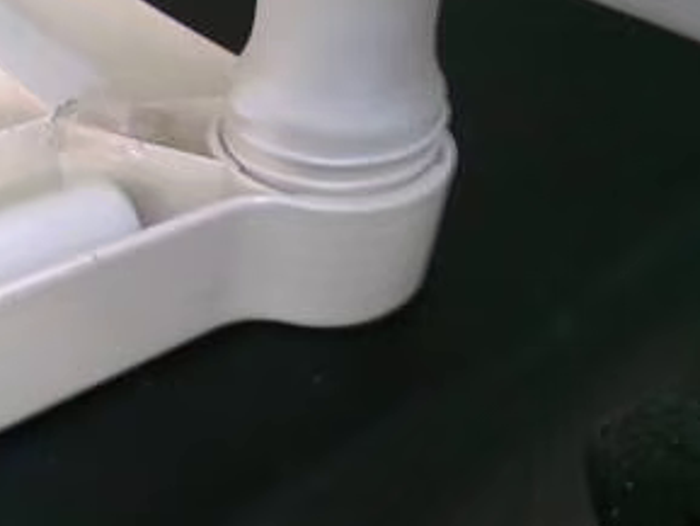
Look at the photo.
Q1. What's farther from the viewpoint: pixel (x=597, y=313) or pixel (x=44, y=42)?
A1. pixel (x=44, y=42)

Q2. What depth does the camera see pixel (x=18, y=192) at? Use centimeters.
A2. approx. 23.1 centimeters

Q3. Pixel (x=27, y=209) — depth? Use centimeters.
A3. approx. 22.1 centimeters

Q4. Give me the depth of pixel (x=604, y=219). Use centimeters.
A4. approx. 29.3 centimeters

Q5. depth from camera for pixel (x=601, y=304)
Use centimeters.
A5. approx. 26.7 centimeters

